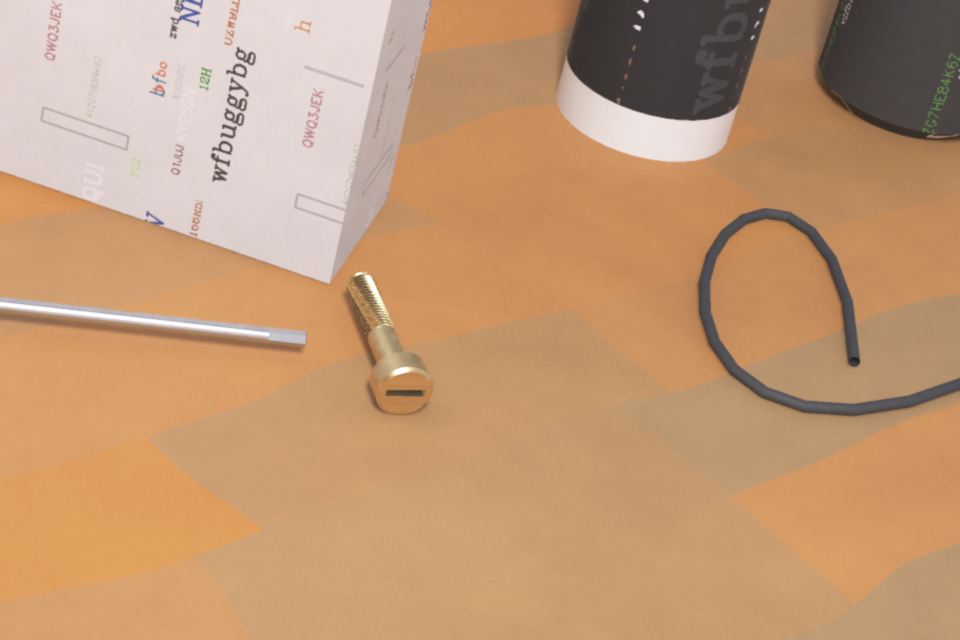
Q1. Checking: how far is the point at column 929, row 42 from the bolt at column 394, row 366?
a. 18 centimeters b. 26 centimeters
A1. b

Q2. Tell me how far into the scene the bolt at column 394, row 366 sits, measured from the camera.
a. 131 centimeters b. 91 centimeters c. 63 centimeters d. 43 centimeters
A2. c

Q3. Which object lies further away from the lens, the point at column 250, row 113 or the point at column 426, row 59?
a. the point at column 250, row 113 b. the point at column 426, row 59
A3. b

